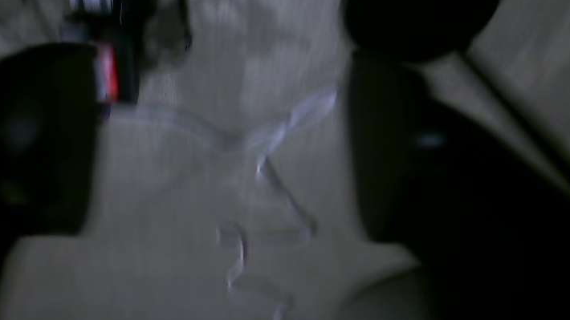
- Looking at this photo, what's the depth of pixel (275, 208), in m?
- roughly 0.833 m
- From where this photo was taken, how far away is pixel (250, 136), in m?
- roughly 0.710 m
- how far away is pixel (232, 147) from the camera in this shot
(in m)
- roughly 0.720 m
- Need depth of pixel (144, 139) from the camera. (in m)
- roughly 0.688 m
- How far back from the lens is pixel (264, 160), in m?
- roughly 0.752 m
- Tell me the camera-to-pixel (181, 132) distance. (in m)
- roughly 0.688 m
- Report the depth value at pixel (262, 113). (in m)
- roughly 0.680 m
